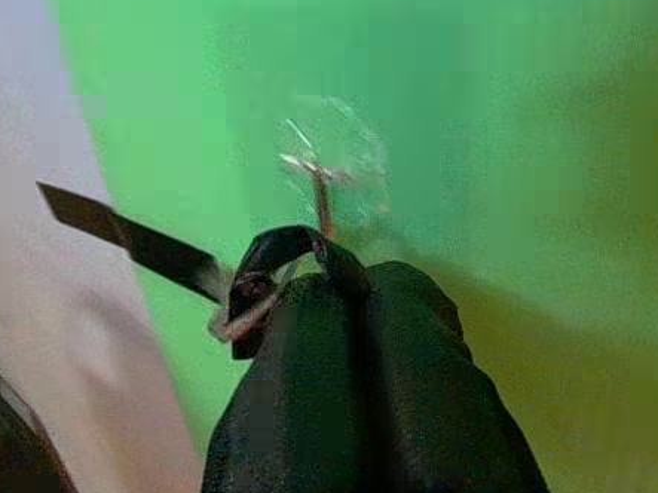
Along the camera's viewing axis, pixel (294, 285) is 0.094 m out.
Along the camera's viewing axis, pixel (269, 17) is 0.108 m out.
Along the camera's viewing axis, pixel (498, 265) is 0.098 m out.
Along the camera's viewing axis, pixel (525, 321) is 0.101 m out.
